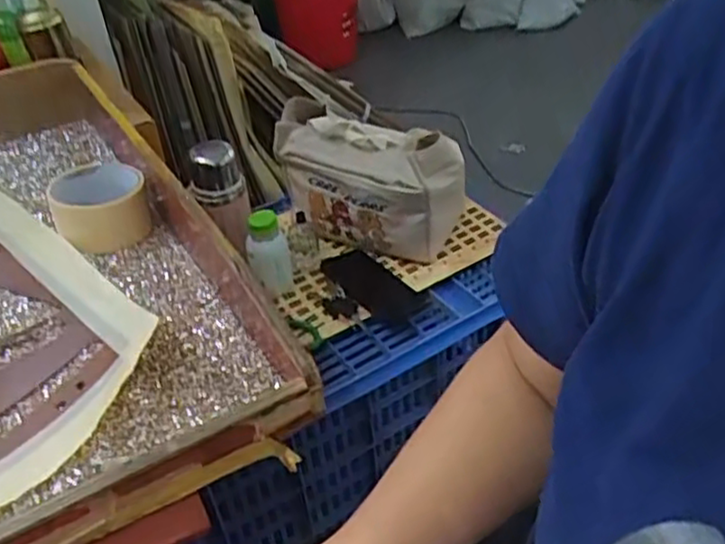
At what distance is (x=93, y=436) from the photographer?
1.602ft

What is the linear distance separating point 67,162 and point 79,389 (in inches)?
14.35

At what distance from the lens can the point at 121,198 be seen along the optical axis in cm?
65.5

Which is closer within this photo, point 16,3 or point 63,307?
point 63,307

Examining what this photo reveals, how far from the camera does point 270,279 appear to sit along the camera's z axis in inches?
40.02

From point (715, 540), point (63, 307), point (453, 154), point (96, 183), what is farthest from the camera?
point (453, 154)

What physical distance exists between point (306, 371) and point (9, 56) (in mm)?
873

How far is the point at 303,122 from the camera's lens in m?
1.02

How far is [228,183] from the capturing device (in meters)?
1.03

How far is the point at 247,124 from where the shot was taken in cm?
159.1

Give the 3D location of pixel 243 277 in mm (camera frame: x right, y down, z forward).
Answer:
(-89, 4, 530)

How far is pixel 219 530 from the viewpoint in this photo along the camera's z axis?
0.97 metres

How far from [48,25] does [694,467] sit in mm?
1062

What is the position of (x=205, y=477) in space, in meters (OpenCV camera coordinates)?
(-0.105, 0.137, 0.470)

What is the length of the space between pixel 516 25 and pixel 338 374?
2.02 metres

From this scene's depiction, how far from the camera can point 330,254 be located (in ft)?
3.62

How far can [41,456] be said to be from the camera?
485mm

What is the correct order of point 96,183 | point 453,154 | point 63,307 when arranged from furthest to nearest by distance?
point 453,154
point 96,183
point 63,307

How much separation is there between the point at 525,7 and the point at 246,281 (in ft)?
7.70

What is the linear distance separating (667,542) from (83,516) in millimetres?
343

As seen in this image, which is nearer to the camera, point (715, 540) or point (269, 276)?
point (715, 540)

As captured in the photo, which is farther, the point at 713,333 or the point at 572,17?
the point at 572,17

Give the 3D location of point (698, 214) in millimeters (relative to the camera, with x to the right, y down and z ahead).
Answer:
(114, -20, 237)
